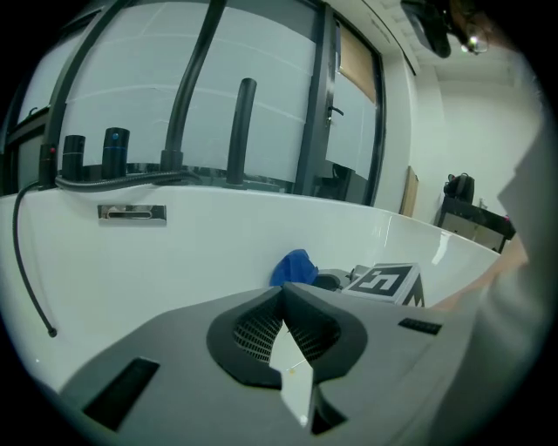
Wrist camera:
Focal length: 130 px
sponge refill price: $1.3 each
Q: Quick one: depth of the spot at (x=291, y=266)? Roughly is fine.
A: About 0.20 meters.
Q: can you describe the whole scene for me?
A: it's a fisheye view from a gripper inside what looks like a glossy white tub or basin, with a few items up ahead including a black and white marked box. behind the white rim there are dark-framed glass panels, some dark upright posts and a white wall off to the right.
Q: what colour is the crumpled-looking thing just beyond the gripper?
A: it's blue.
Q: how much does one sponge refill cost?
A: each one costs $1.3.
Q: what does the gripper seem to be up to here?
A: maybe handling items by a white basin
